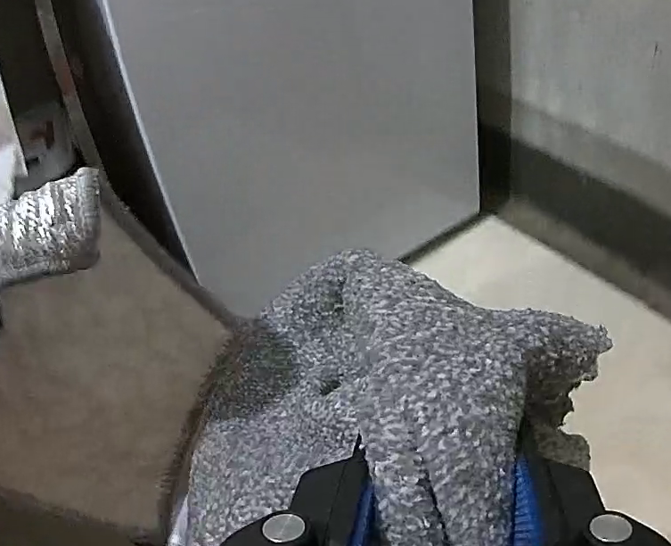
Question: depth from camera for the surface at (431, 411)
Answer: 96 mm

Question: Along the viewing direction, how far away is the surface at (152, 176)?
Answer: 607 mm

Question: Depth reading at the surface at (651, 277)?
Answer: 768 mm

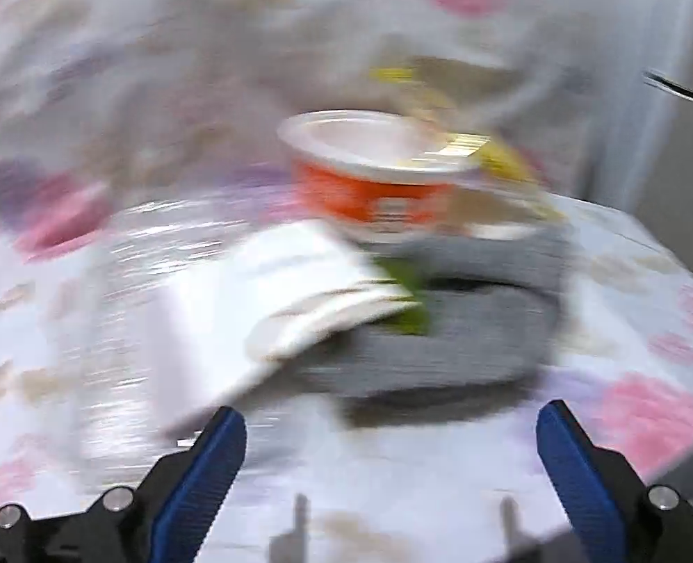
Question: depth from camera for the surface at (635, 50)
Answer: 448 mm

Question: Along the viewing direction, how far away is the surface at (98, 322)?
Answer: 252 mm

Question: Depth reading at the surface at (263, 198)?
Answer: 385 mm

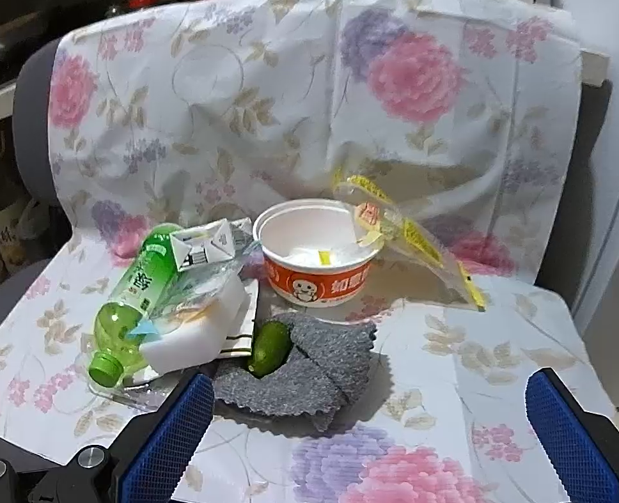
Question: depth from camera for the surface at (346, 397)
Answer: 291 mm

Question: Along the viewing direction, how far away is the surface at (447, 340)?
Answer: 378 mm

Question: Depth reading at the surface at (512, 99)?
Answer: 392 mm

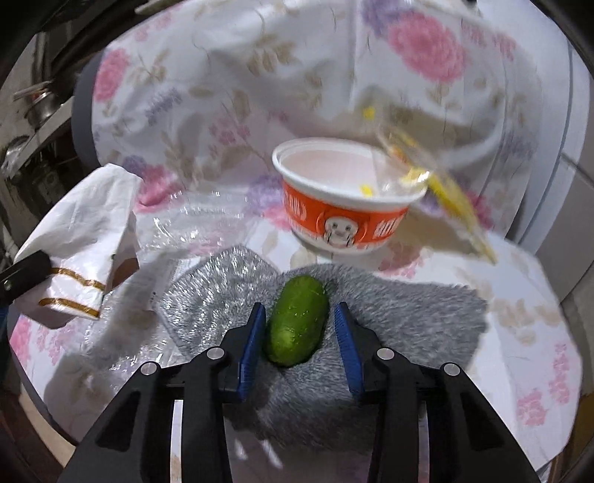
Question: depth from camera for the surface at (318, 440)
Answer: 75 mm

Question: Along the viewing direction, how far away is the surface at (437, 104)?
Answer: 195 mm

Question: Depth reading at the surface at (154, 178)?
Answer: 301 mm

